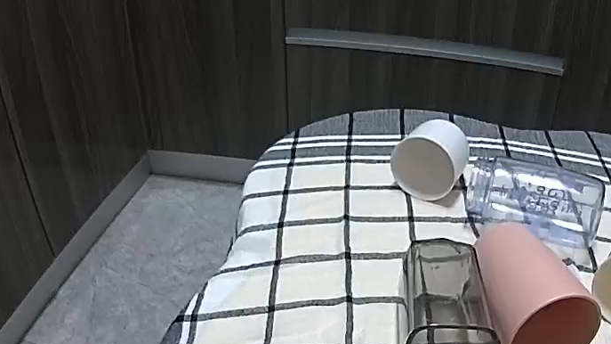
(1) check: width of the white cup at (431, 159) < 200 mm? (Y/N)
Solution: Y.
